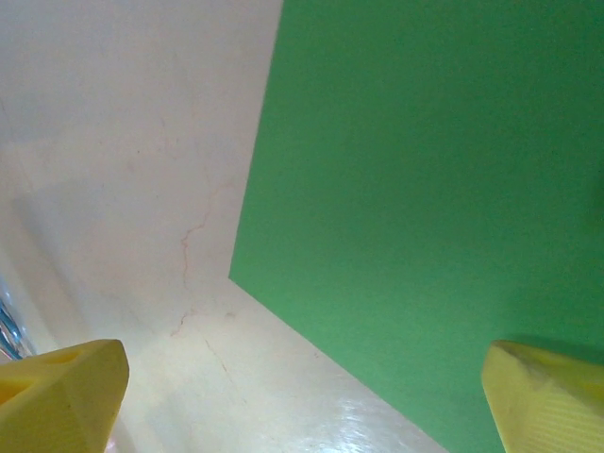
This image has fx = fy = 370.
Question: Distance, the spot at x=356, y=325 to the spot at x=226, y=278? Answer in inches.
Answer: about 2.5 in

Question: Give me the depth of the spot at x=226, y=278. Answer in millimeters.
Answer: about 162 mm

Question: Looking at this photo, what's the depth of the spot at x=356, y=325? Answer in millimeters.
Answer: about 128 mm

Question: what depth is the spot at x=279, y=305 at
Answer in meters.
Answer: about 0.148 m

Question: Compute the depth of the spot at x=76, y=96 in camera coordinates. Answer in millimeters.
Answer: about 171 mm

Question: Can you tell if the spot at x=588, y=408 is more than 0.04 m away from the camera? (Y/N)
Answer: Y

